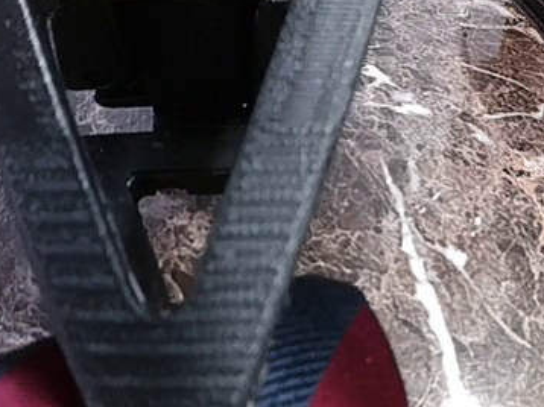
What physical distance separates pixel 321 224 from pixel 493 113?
0.335 ft

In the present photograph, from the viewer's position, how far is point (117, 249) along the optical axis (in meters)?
0.059

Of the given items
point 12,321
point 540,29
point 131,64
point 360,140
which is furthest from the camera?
point 540,29

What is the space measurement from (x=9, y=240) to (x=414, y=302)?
0.136 m

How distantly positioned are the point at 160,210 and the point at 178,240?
0.016 metres

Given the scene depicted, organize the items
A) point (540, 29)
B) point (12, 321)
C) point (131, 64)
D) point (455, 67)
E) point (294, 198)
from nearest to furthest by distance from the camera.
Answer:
point (294, 198)
point (131, 64)
point (12, 321)
point (455, 67)
point (540, 29)

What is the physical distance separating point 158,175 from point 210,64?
31 mm

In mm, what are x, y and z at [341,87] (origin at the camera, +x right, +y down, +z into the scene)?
(8, -14, 62)

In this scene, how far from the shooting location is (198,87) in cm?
12.3

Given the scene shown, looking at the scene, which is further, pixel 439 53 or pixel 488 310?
pixel 439 53

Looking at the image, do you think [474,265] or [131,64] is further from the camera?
[474,265]

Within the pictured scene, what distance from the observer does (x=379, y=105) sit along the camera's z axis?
0.215m

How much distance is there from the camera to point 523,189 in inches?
7.11

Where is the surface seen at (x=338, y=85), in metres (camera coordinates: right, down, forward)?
(0.008, -0.014, 0.062)

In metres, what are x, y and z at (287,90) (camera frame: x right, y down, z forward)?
(0.002, -0.013, 0.061)

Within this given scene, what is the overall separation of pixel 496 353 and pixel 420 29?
187 millimetres

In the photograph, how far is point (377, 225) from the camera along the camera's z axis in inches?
6.65

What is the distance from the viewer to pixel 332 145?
0.204 feet

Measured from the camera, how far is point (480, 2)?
0.964 feet

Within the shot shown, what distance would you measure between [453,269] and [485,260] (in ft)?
0.040

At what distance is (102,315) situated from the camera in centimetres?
5.7

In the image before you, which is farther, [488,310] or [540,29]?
[540,29]

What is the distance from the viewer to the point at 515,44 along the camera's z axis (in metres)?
0.257
